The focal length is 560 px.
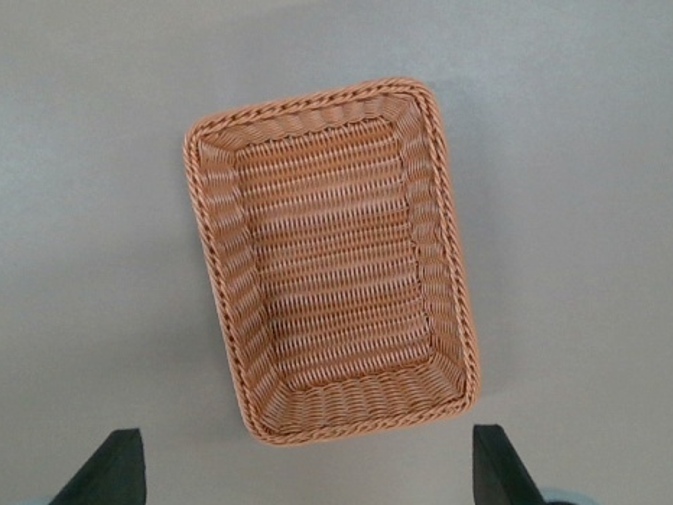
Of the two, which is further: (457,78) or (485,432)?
(457,78)

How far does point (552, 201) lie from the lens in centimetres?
58.4

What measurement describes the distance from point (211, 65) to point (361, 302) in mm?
295

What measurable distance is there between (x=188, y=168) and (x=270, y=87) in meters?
0.124

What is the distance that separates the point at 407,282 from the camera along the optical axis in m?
0.604

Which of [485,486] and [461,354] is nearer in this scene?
[485,486]

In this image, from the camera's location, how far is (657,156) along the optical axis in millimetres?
570

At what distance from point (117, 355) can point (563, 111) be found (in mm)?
551

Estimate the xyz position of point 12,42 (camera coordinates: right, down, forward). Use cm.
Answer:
(-33.7, -21.9, 57.4)

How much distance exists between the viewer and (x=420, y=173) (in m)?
0.550

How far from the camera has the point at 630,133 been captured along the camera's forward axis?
0.567 meters

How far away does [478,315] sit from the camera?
2.002 ft

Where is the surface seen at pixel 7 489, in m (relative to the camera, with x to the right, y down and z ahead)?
(-0.387, 0.280, 0.669)

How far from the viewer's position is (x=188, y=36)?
566mm

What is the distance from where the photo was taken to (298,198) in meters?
0.589

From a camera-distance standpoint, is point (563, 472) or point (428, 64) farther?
point (563, 472)

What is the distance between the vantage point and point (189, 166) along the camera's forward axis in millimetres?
531

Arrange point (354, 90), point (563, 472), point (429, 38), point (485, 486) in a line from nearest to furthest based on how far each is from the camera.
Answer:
point (485, 486), point (354, 90), point (429, 38), point (563, 472)

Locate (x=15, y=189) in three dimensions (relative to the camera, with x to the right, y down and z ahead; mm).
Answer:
(-347, -68, 604)

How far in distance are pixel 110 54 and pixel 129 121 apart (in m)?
0.071

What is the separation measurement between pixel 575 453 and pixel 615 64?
42.9cm

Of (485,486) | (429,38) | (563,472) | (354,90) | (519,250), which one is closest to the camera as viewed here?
(485,486)

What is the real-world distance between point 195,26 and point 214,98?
0.244 ft
